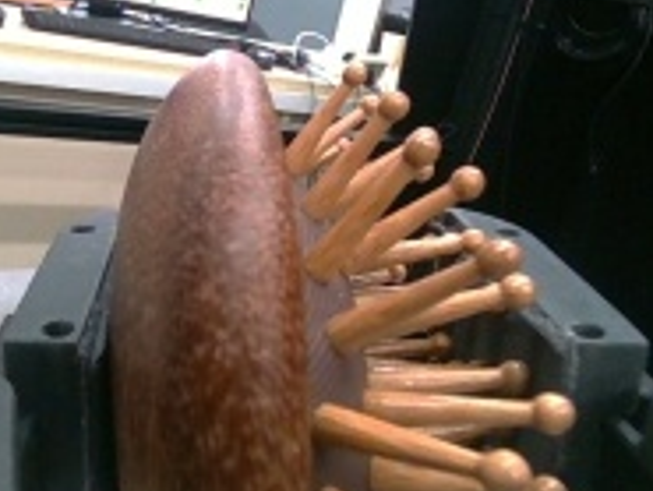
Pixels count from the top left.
Going straight from the surface at <502, 259> to the surface at <608, 146> covers 141 centimeters.
Comparing how far the surface at <612, 256> and the surface at <502, 259> are from the camera, the nearer is the surface at <502, 259>.
Looking through the camera, the surface at <319, 47> is about 173 centimeters away.
Seen from the camera, the surface at <545, 241> lies at a depth of 150 centimeters.
